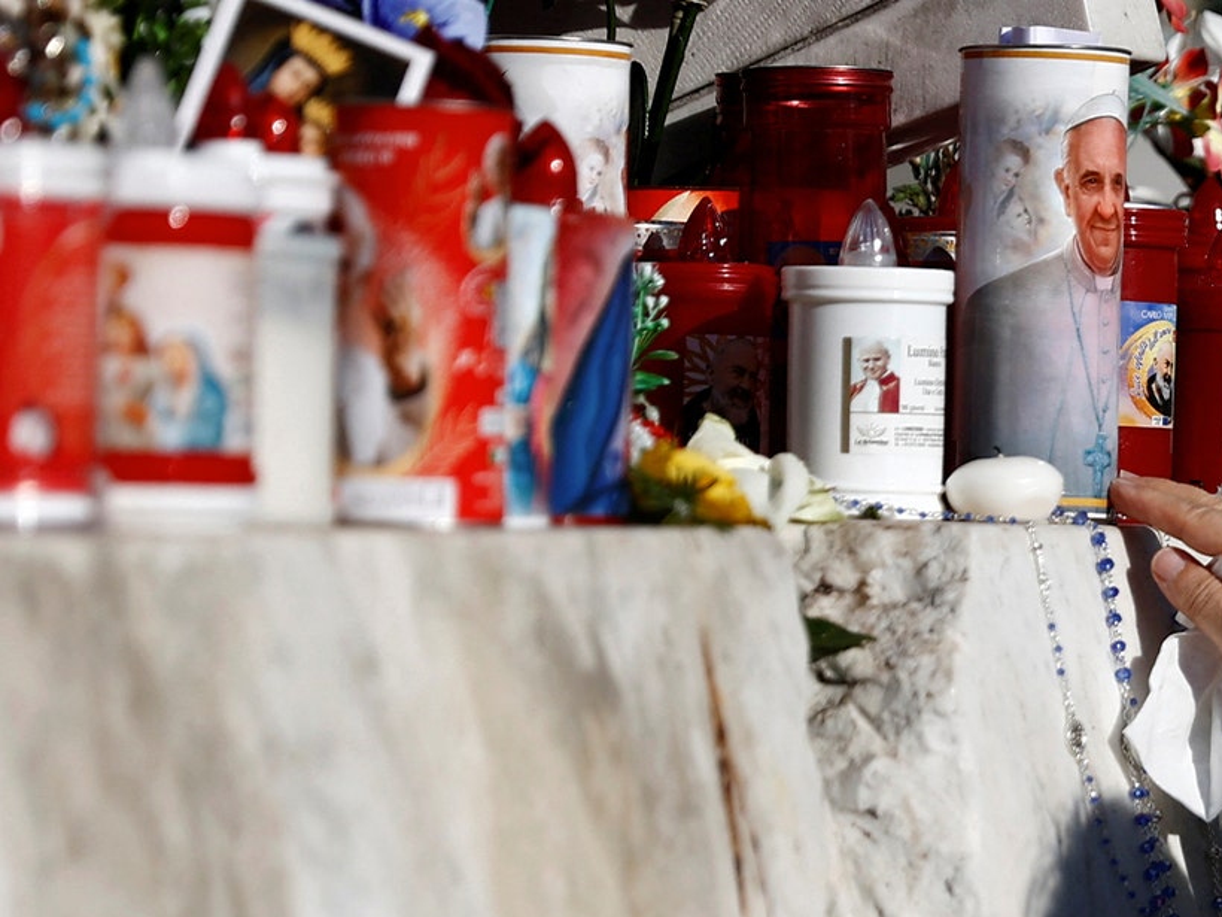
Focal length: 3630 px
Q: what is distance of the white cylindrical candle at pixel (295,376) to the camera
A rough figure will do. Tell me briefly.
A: Around 1.4 metres.
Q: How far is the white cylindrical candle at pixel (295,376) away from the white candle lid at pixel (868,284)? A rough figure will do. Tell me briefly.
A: Straight line: 0.4 metres.
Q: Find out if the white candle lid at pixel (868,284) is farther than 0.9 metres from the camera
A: Yes.
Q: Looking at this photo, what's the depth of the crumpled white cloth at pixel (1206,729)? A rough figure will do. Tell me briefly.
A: Somewhere near 1.8 metres.
